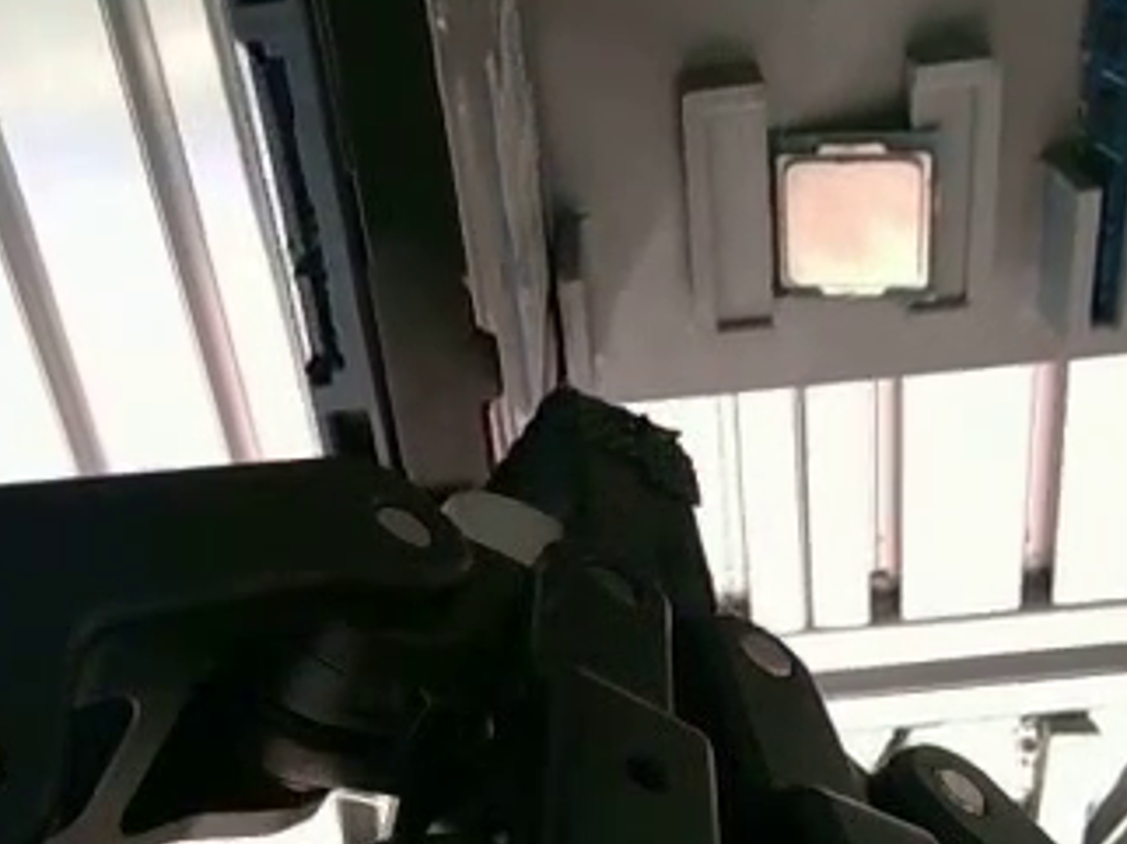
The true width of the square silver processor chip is 0.032 meters.
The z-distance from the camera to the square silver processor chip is 0.296 meters.
